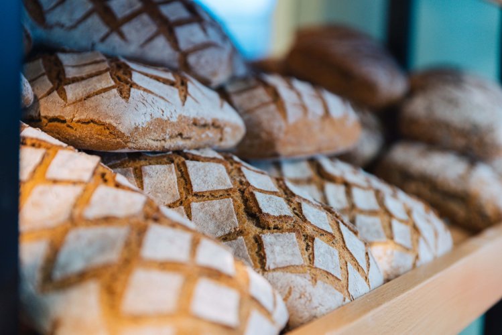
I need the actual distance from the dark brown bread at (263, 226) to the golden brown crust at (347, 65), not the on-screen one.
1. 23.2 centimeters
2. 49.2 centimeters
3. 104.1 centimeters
2.
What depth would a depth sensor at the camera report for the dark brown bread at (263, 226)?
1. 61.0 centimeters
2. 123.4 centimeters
1.
